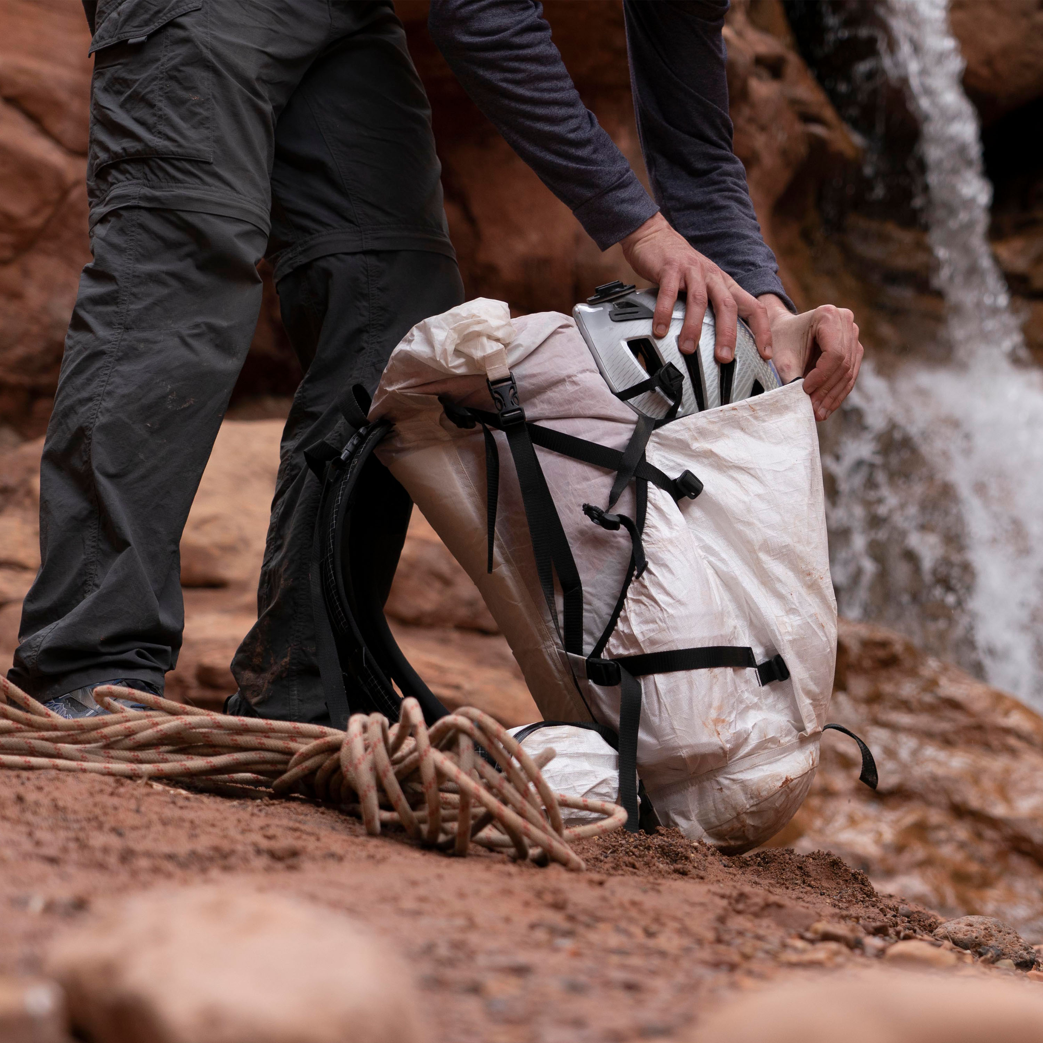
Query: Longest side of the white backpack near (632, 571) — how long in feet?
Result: 2.0
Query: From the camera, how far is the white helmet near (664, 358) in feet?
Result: 5.4
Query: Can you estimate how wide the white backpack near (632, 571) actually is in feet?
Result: 1.2
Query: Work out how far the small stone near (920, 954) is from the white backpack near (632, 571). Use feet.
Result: 1.7
